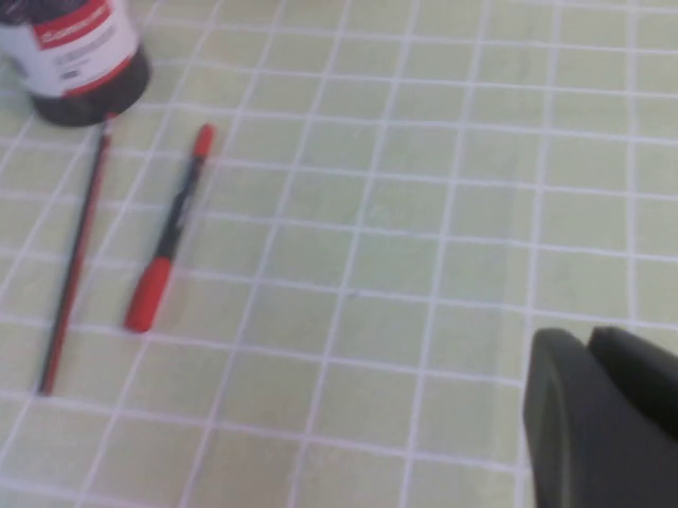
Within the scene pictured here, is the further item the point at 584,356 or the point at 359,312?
the point at 359,312

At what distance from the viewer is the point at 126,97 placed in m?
0.427

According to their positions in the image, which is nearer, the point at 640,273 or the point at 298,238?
the point at 640,273

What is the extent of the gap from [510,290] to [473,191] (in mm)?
67

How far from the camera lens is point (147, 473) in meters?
0.294

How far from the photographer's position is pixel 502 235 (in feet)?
1.133

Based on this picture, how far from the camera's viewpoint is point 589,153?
1.211ft

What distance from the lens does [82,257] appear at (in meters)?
0.367

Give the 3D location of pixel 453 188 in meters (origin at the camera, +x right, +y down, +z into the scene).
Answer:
(0.071, -0.041, 0.366)

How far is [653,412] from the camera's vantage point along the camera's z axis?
93 mm

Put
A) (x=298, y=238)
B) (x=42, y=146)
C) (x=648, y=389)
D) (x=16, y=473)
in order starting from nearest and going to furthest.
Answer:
(x=648, y=389), (x=16, y=473), (x=298, y=238), (x=42, y=146)

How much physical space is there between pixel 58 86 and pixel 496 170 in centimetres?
27.0

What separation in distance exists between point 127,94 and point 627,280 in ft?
1.064

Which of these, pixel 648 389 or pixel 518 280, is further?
pixel 518 280

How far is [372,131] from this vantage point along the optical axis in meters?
0.397

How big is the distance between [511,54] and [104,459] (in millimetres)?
341

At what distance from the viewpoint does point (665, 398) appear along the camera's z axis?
3.64 inches

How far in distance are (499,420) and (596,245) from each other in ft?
0.368

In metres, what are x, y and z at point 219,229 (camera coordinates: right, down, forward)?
(-0.064, -0.018, 0.369)

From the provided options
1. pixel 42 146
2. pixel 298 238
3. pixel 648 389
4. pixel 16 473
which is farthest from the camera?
pixel 42 146

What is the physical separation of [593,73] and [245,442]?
1.002 feet

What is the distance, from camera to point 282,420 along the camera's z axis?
0.987 ft

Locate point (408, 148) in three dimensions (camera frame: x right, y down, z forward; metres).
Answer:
(0.047, -0.068, 0.387)
